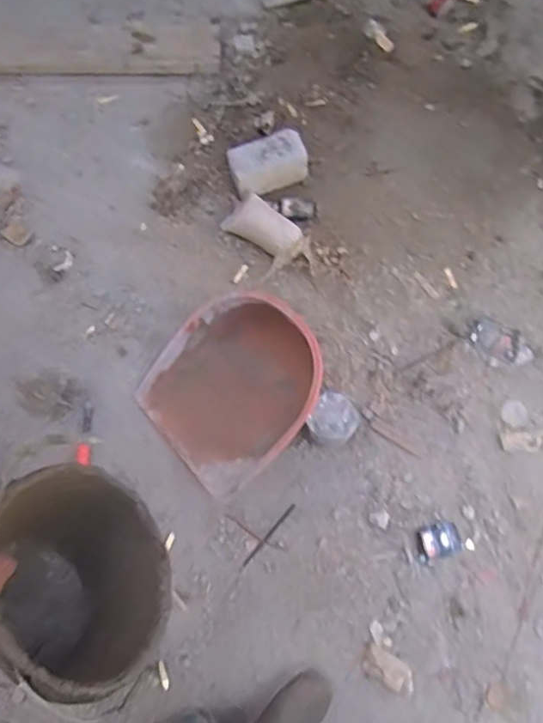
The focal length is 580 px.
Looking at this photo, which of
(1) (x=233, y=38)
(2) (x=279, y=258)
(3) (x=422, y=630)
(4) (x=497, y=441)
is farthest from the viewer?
(1) (x=233, y=38)

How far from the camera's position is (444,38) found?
73.05 inches

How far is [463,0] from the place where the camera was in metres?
1.892

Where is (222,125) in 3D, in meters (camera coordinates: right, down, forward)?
(-0.144, -0.700, 1.718)

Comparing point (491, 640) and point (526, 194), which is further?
point (526, 194)

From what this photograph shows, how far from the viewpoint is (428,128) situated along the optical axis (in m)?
1.710

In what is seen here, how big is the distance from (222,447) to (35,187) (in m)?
0.910

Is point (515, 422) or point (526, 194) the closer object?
point (515, 422)

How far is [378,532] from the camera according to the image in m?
1.317

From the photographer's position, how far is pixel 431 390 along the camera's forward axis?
144.3 centimetres

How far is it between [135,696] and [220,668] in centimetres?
18.4

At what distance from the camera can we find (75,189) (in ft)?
5.316

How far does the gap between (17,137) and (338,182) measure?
94.5cm

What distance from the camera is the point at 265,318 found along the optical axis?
1.370 meters

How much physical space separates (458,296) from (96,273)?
0.962m

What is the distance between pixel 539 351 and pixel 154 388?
0.978m

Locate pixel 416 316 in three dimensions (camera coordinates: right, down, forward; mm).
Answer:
(378, -118, 1515)

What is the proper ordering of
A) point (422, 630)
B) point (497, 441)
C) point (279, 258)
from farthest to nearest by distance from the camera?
point (279, 258) → point (497, 441) → point (422, 630)

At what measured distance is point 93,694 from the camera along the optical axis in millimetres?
716

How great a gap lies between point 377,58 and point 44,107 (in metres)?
1.046

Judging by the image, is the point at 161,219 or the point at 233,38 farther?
the point at 233,38

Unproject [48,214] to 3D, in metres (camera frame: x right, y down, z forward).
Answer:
(-0.608, -0.402, 1.578)

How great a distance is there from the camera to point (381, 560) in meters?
1.294
